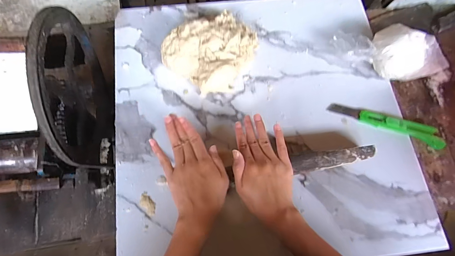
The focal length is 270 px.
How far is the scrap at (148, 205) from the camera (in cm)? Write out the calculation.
Edges: (140, 197), (155, 213)
True span ≈ 3.4 cm
Apparent span = √((155 - 140)² + (213 - 197)²) = 22 px
Distance = focal length × true span / apparent span = 270 × 3.4 / 22 = 41.7 cm
